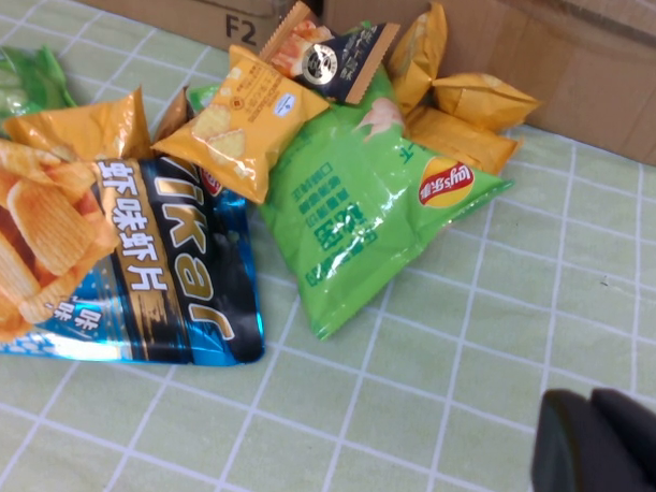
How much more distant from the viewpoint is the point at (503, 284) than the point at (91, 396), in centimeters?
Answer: 6.8 centimetres
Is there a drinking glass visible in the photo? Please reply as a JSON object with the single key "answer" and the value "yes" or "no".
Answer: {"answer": "no"}
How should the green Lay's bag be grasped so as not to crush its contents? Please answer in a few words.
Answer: Gently, by a sealed edge
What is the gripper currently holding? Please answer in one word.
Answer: Nothing
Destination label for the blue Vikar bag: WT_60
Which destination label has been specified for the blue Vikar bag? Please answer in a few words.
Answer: WT_60
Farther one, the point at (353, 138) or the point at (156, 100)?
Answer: The point at (156, 100)
